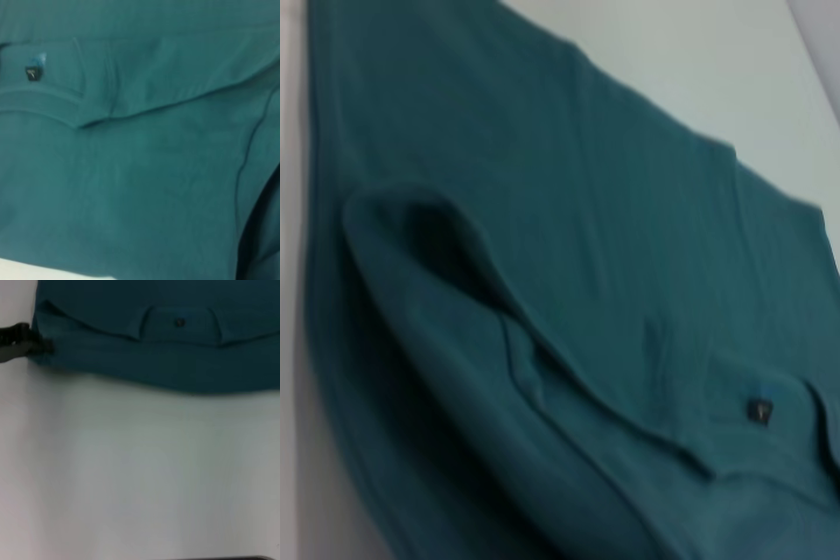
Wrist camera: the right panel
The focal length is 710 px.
1. Which has the lower depth value, the tag at [759, 409] or the shirt at [580, 267]?
The shirt.
2. Tell me the distance from the viewpoint to the spot at pixel [529, 320].
30.9 cm.
3. The spot at pixel [510, 295] or the spot at pixel [588, 209], farther from camera?
The spot at pixel [588, 209].
4. The shirt at [580, 267] to the spot at pixel [529, 320], how far?
6.1 cm.
5. please estimate depth for the spot at pixel [699, 133]
56.5 cm.
6. Quick one: depth of the spot at pixel [769, 287]?
52.9 cm.
